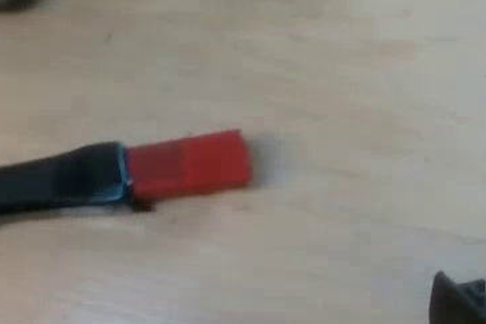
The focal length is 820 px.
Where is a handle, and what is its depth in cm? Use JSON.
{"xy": [89, 174], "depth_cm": 31.8}
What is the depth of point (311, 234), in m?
0.330
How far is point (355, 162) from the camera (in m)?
0.334
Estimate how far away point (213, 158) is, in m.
0.315
